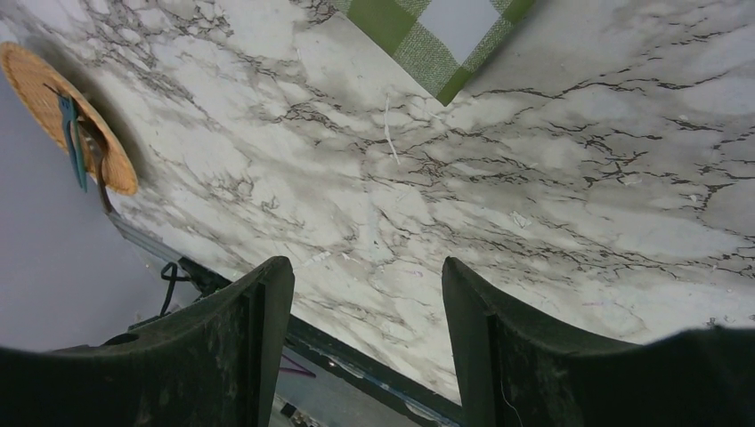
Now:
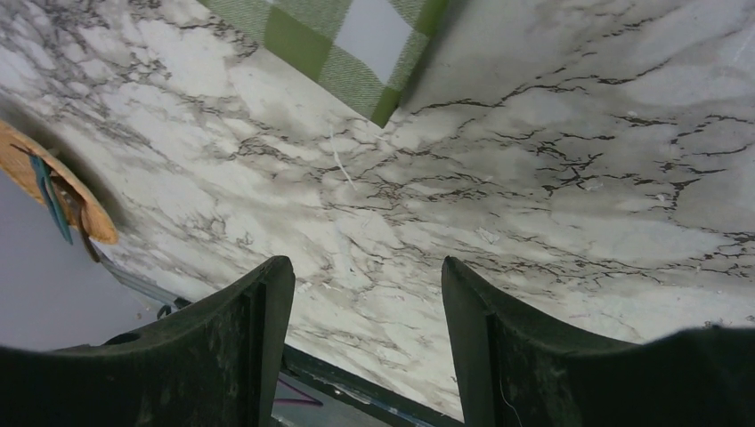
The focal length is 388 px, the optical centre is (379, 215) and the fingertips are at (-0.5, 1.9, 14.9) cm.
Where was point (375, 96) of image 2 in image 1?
[446, 75]
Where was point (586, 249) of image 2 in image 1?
[612, 240]
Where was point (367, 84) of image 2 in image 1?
[441, 63]
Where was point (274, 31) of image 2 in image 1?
[360, 2]
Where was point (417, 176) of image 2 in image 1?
[463, 156]
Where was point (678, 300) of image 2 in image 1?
[690, 295]
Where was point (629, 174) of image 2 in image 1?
[668, 174]
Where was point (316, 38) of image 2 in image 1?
[400, 14]
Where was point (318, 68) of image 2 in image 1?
[396, 43]
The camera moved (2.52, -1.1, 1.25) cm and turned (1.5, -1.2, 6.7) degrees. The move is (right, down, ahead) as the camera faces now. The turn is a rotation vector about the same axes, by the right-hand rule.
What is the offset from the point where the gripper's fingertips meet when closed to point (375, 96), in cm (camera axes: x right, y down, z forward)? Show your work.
In image 1: (446, 75)
Lens distortion: small
Without the rotation = (446, 75) rotated by (-1.5, 1.2, -6.7) degrees = (438, 79)
Shift in x = 438 - 375 = 63 px
Pixels from centre = 438 - 379 = 59 px
Depth = (focal length * move right - pixels from centre * move ahead) / shift = (388 * 2.52 - 59 * 1.25) / 63 = (977.76 - 73.75) / 63 = 904.01 / 63 = 14.3 cm
Right of the camera = (x - centre x) * depth / focal length = (375 - 379) * 14.3 / 388 = -0.1 cm
Down from the camera = (y - centre y) * depth / focal length = (96 - 215) * 14.3 / 388 = -4.4 cm
From the fingertips = (right, down, depth) - fingertips = (-0.1, -4.4, 14.3) - (-0.5, 1.9, 14.9) = (0.4, -6.3, -0.6) cm
Is that point where the fingertips would close? no
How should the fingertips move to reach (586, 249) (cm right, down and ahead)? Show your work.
In image 1: (612, 240)
Lens distortion: small
Without the rotation = (612, 240) rotated by (-1.5, 1.2, -6.7) degrees = (625, 222)
Shift in x = 625 - 586 = 39 px
Pixels from centre = 625 - 379 = 246 px
Depth = (focal length * move right - pixels from centre * move ahead) / shift = (388 * 2.52 - 246 * 1.25) / 39 = (977.76 - 307.5) / 39 = 670.26 / 39 = 17.2 cm
Right of the camera = (x - centre x) * depth / focal length = (586 - 379) * 17.2 / 388 = 9.2 cm
Down from the camera = (y - centre y) * depth / focal length = (249 - 215) * 17.2 / 388 = 1.5 cm
From the fingertips = (right, down, depth) - fingertips = (9.2, 1.5, 17.2) - (-0.5, 1.9, 14.9) = (9.7, -0.4, 2.3) cm
Is that point where the fingertips would close? no
